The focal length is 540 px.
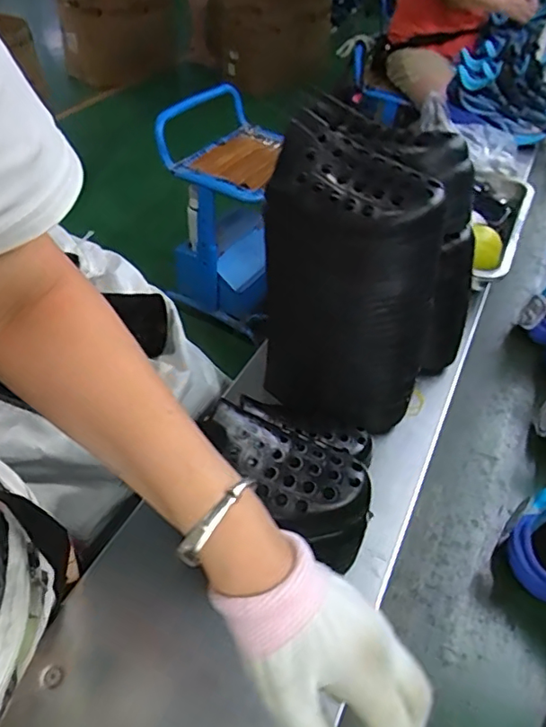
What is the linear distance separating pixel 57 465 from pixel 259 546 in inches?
14.92

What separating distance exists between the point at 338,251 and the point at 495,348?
40.6cm

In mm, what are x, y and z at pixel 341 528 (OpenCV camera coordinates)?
(55, 131, 431)

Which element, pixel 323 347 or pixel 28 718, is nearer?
pixel 28 718

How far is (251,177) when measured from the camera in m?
1.54

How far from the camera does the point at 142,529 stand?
517 millimetres

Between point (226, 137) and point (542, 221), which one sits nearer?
point (542, 221)

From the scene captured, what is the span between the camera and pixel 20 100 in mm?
230

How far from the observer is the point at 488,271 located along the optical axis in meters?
0.75

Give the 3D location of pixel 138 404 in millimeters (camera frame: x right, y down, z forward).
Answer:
(-72, 22, 290)

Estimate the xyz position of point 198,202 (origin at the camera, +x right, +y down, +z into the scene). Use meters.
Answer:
(-0.213, -0.457, 1.532)

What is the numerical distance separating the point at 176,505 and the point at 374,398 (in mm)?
334

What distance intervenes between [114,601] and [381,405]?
0.32 m

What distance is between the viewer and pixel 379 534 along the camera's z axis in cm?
51.0

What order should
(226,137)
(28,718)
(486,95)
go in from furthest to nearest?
(226,137) → (486,95) → (28,718)

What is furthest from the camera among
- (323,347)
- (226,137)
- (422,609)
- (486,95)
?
(226,137)

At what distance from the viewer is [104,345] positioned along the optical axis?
11.72 inches

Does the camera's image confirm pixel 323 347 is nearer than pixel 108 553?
No

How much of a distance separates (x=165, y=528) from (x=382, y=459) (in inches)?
9.30

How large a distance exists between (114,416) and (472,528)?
41.7 centimetres

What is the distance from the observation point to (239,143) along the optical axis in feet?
5.39

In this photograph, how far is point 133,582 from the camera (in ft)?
1.61

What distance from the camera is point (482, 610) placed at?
1.639ft
